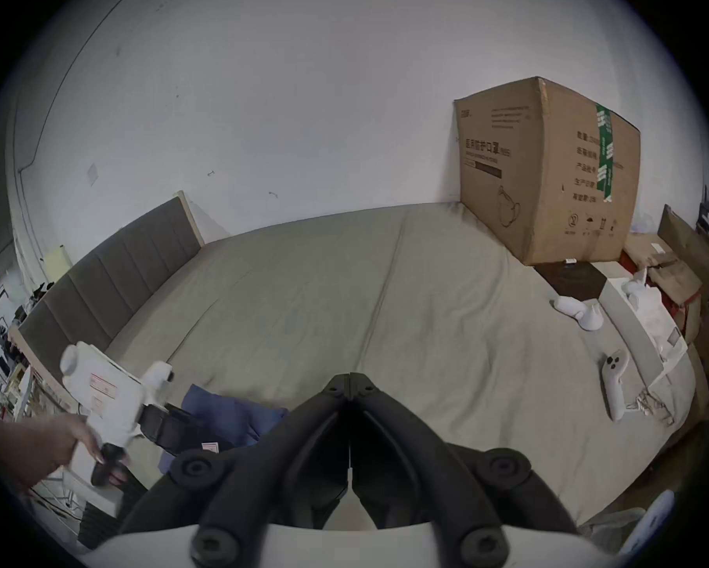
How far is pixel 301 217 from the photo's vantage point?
3.591 feet

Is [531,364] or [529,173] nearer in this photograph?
[531,364]

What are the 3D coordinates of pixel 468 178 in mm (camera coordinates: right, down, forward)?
(501, -457, 821)

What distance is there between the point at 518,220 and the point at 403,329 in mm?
471

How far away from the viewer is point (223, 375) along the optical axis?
370 mm

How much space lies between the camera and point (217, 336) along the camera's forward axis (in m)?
0.466

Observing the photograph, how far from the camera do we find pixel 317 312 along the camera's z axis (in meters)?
0.483

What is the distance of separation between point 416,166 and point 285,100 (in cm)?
68.6

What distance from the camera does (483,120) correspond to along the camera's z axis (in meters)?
0.539

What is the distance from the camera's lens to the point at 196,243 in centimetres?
111.2

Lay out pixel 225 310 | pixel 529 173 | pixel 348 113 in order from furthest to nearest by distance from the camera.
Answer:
pixel 348 113 > pixel 225 310 > pixel 529 173

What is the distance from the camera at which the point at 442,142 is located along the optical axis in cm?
83.2

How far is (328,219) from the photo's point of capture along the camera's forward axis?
0.992 meters

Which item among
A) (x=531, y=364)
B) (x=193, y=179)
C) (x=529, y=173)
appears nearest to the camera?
(x=531, y=364)

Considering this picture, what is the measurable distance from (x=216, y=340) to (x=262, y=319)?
0.130m

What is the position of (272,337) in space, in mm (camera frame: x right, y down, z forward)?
(-172, 112, 441)

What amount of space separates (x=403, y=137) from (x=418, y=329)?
862 millimetres

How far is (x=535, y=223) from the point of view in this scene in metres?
0.433

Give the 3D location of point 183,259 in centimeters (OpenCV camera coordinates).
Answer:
(-96.2, -14.2, 100.6)

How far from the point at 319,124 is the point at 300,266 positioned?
0.677 meters

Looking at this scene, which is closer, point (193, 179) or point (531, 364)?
point (531, 364)

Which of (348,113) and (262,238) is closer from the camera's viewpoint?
(348,113)

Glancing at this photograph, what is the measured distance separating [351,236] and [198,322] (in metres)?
0.577
